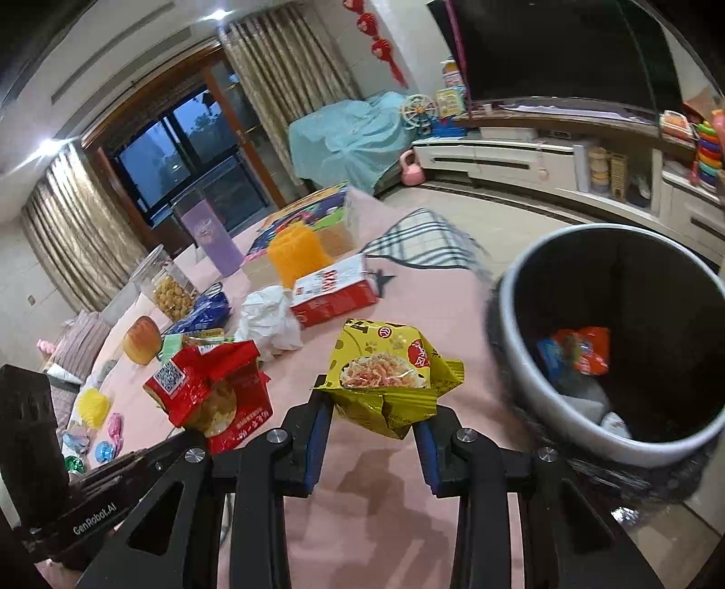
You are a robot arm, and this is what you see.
Operator: Which one is closer to the lens, the spot at <553, 165> or the spot at <390, 527>, in this image?
Robot: the spot at <390, 527>
Operator: Does the camera see the spot at <166, 314> at a greater distance than the spot at <159, 356>? Answer yes or no.
Robot: yes
Operator: What's the difference between how far the spot at <375, 109> is and how far the spot at <133, 374> is from the camera?
Robot: approx. 121.9 cm
Operator: Give me the depth of the spot at <471, 411>.
Robot: approx. 15.2 cm
Operator: Can you measure the spot at <375, 109> to the spot at <553, 165>?
Robot: approx. 134.1 cm
Operator: how far the spot at <166, 314> from the spot at <133, 374>
Robot: approx. 15.2 cm
